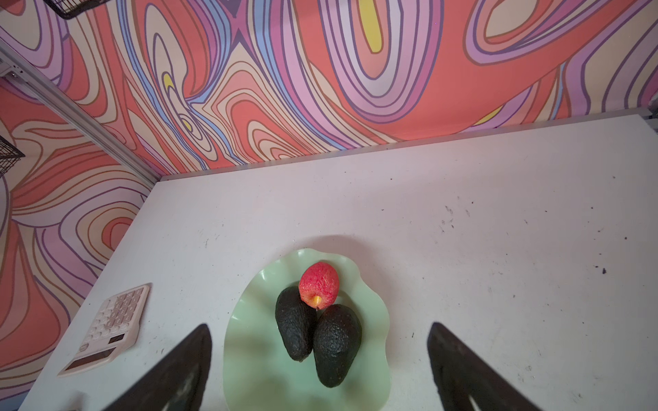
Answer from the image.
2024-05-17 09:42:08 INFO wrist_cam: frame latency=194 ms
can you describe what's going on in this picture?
a wavy-edged pale green dish holding two dark avocados and a red apple sits on a white surface, with a light pink calculator off to the left. behind it all are walls covered in swirly, colorful patterns, and the dark blurry tips of a gripper poke in at the bottom.
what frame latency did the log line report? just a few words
194 ms
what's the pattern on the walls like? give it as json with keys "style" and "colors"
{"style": "wavy psychedelic swirls", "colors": ["coral", "purple", "cream", "yellow"]}
How far does the red apple at (319,284) lie from the point of view of this shot, in cm? Just the number.
30.7
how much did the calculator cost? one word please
unknown
Which of the spot at (458,298) and the spot at (116,385) is at the greater distance from the camera?
spot at (116,385)
